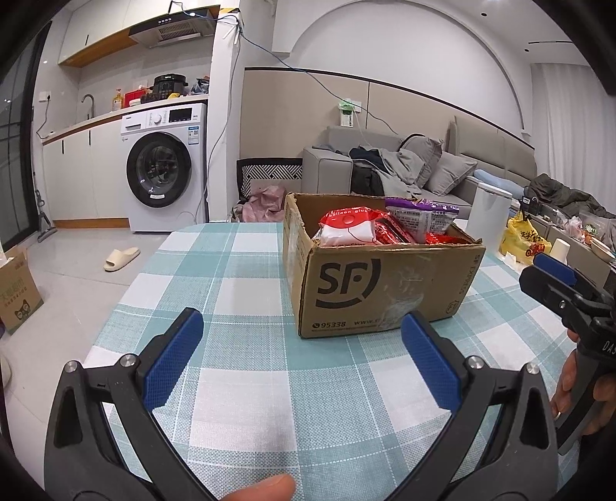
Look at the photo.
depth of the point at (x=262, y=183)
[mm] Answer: Its depth is about 2464 millimetres.
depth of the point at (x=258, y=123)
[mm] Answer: Its depth is about 2274 millimetres.
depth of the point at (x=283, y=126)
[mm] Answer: Its depth is about 2318 millimetres.
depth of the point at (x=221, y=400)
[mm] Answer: Its depth is about 192 millimetres.
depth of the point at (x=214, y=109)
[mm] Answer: Its depth is about 1592 millimetres.
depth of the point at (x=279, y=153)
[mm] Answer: Its depth is about 2448 millimetres.
